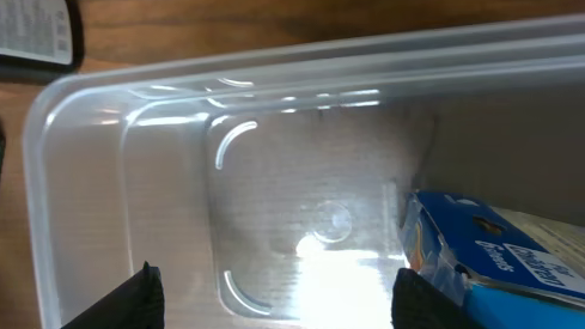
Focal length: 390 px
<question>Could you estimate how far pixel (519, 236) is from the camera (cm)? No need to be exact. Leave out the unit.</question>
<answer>13</answer>
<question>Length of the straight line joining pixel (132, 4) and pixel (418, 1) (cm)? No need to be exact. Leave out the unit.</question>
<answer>14</answer>
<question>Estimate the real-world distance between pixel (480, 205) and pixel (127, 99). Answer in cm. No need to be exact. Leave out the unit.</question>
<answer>18</answer>
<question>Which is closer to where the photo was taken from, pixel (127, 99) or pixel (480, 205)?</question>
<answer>pixel (480, 205)</answer>
